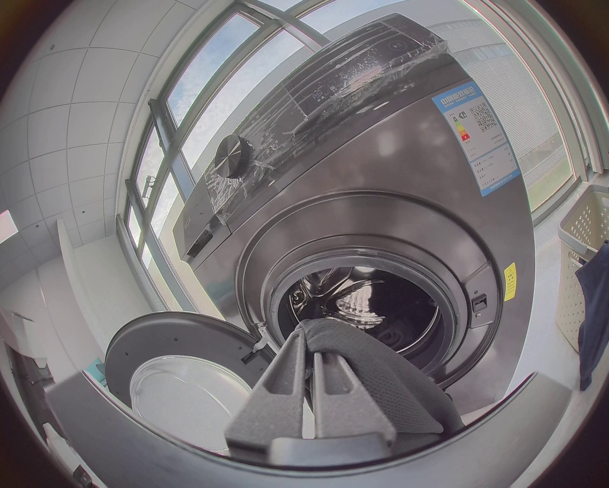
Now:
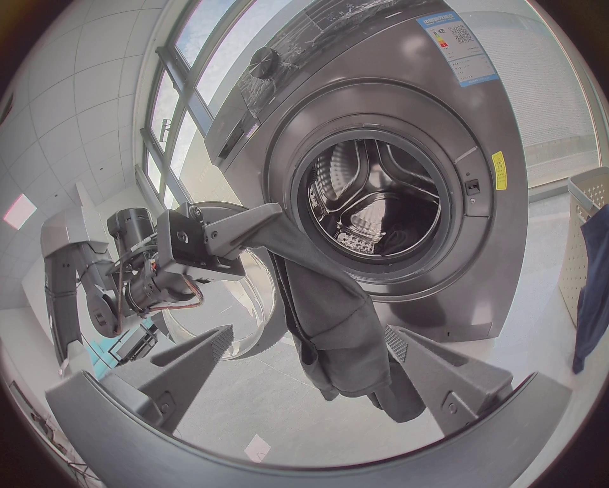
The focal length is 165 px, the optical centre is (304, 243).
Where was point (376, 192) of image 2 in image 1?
[364, 279]
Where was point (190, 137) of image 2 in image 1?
[172, 196]
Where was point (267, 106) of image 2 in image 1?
[238, 213]
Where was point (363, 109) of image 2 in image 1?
[356, 229]
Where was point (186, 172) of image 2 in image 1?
[166, 232]
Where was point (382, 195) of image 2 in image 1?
[369, 282]
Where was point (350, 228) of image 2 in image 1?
[337, 313]
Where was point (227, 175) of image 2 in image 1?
[197, 273]
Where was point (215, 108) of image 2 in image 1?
[198, 173]
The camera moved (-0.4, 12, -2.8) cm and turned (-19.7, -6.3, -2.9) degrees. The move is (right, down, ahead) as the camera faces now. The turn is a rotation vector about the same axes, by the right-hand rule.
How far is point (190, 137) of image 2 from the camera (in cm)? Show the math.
Same point in image 1: (172, 196)
Lens distortion: too large to triangulate
Depth by eye ≈ 146.3 cm
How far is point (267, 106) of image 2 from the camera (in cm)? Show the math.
Same point in image 1: (238, 213)
Lens distortion: too large to triangulate
Depth by eye ≈ 23.8 cm
